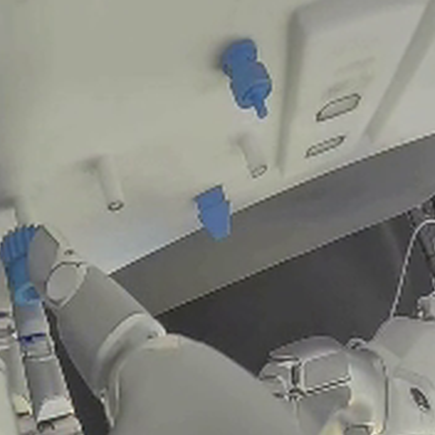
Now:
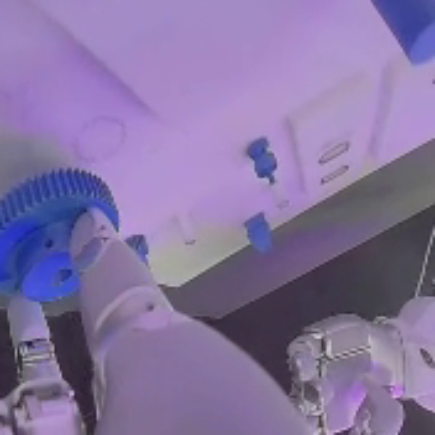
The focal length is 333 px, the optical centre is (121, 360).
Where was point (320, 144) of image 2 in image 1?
[327, 85]
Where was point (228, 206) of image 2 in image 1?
[180, 166]
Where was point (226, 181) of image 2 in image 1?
[184, 115]
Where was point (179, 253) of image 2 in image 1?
[102, 221]
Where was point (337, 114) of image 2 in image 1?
[364, 39]
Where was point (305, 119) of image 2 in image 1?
[322, 27]
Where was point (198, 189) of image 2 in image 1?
[140, 119]
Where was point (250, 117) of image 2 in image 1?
out of view
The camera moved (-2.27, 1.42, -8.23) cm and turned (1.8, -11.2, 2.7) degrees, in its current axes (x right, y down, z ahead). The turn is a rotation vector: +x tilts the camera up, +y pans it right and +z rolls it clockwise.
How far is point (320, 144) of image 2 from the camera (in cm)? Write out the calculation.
Match in image 1: (327, 85)
Lens distortion: too large to triangulate
Depth ≈ 17.4 cm
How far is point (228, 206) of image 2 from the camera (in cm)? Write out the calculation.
Match in image 1: (180, 166)
Lens distortion: too large to triangulate
Depth ≈ 24.2 cm
